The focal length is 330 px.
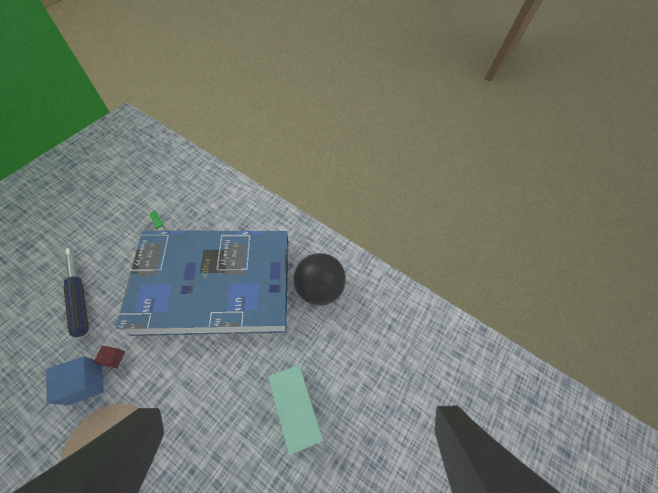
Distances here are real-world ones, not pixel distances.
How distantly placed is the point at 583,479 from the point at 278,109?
5.914ft

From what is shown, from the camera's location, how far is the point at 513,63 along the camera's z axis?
210.8 centimetres

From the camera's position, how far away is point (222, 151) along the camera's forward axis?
1593 millimetres

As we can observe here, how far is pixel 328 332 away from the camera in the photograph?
419 mm

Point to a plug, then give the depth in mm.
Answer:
(156,221), 465 mm

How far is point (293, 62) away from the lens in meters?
1.961

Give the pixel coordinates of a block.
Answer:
(294, 409)

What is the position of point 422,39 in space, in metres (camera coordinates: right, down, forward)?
(0.619, -1.367, 2.168)

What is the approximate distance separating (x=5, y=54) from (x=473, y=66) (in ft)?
7.408

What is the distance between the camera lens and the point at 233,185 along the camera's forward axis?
0.520 m

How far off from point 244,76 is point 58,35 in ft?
4.708

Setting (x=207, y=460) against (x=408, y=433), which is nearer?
(x=207, y=460)

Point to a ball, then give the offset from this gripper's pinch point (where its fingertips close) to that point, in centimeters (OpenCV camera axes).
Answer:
(319, 278), offset (-0.3, -1.1, 29.2)

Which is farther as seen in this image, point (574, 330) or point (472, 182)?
point (472, 182)

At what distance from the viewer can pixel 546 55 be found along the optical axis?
2178mm

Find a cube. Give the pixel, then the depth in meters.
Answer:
[109, 356], 0.371 meters

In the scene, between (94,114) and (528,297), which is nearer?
(94,114)

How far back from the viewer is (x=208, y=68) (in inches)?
74.18

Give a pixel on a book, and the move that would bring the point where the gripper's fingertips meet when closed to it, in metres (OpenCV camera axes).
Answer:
[206,283], offset (-0.141, -0.003, 0.311)

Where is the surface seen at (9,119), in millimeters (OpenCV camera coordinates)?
(-559, -223, 575)

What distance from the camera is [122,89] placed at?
1750 mm

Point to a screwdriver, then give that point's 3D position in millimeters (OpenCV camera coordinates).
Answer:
(74, 298), at (-309, 64, 399)

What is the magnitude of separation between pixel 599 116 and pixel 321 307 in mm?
2325
